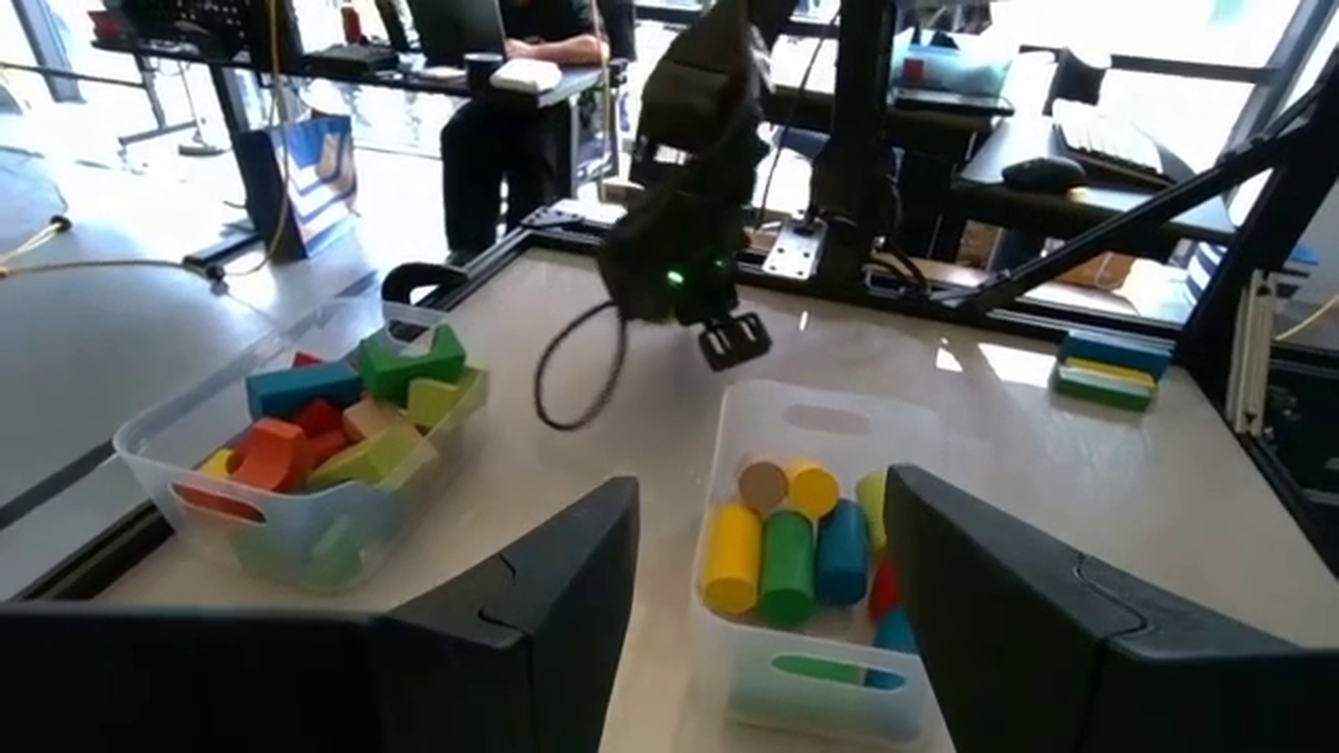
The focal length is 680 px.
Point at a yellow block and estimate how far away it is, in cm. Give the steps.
Position in the image: (733, 557)
Edges: (704, 555), (760, 561)
Span in pixels = √((760 - 704)² + (561 - 555)²) = 56 px
Actual span ≈ 3.2 cm
Depth = focal length × actual span / span in pixels = 680 × 3.2 / 56 = 38.9 cm
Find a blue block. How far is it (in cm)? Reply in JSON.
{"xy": [281, 390], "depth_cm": 41.1}
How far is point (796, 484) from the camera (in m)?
0.40
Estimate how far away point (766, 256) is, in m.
0.79
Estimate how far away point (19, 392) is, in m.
1.93
